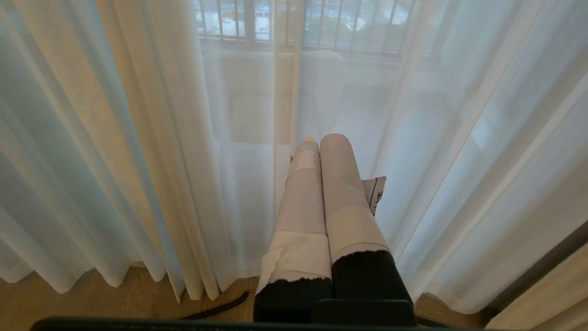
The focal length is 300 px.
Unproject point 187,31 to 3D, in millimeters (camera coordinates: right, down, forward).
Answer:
(-175, -213, 470)

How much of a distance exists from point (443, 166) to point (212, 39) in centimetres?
47.8

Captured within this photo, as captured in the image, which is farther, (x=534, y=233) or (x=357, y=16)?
(x=534, y=233)

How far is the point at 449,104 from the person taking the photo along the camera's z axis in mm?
523

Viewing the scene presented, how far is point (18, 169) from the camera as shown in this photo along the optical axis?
0.731m

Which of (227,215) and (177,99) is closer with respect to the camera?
(177,99)

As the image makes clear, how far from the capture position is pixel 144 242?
3.173 feet

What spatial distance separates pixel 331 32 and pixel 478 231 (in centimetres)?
61.9

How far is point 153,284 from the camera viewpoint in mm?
1140

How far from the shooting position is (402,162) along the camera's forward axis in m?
0.627

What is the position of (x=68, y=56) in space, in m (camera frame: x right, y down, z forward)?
(-0.399, -0.190, 0.510)

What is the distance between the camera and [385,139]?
597mm

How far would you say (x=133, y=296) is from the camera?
1115mm

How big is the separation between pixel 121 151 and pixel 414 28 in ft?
2.077

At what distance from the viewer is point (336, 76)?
1.711 ft

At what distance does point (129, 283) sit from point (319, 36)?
1.173 m
